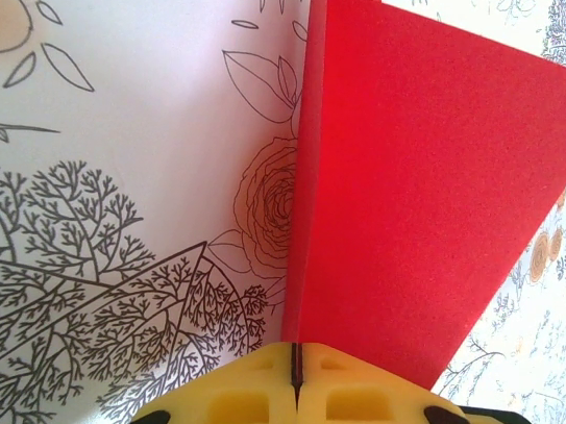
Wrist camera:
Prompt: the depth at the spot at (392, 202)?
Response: 9.8 centimeters

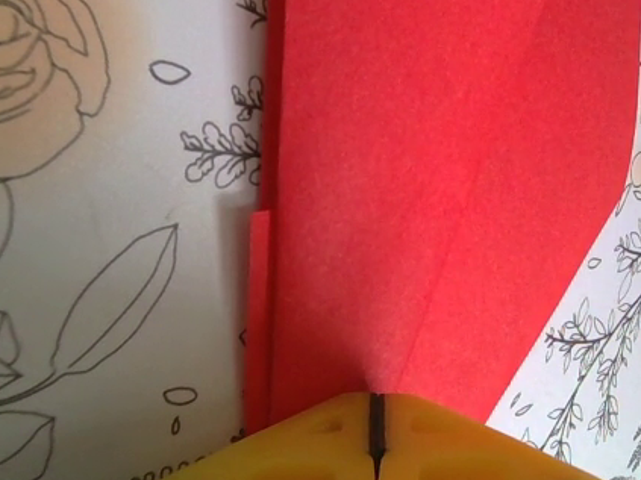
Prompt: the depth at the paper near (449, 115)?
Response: 9.0 centimeters

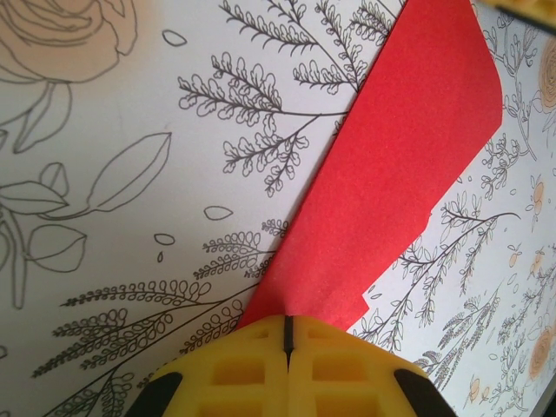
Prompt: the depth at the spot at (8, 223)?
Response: 5.6 centimeters

